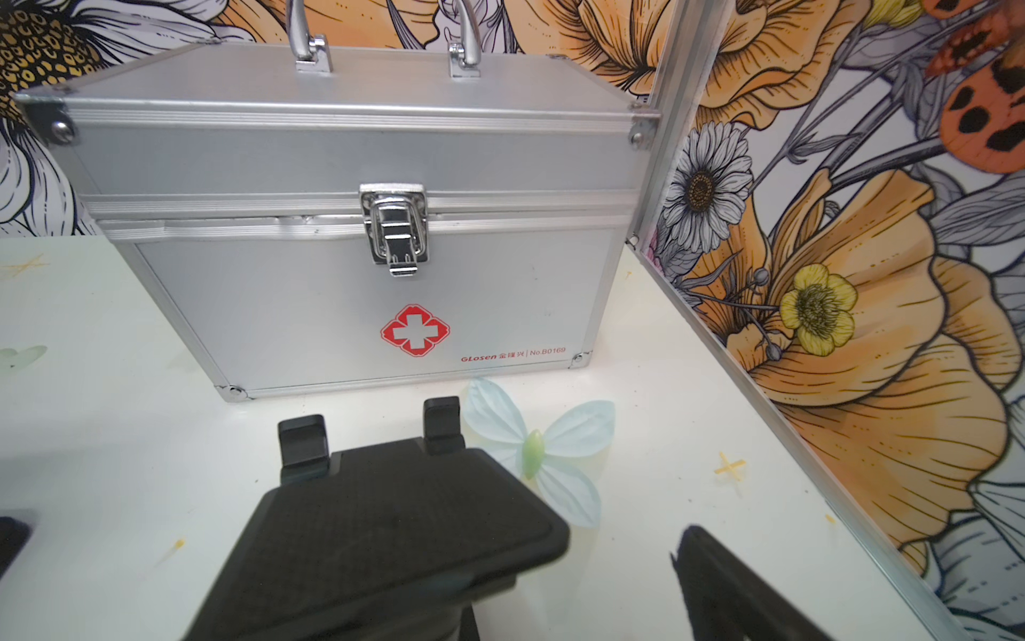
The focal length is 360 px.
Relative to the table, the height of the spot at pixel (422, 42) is 15.3 cm.
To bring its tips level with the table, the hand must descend 9.8 cm.
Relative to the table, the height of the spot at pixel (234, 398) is 0.0 cm.
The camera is 19.9 cm above the table.
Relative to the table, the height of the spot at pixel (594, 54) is 15.1 cm.
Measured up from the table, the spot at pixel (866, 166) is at 12.8 cm.
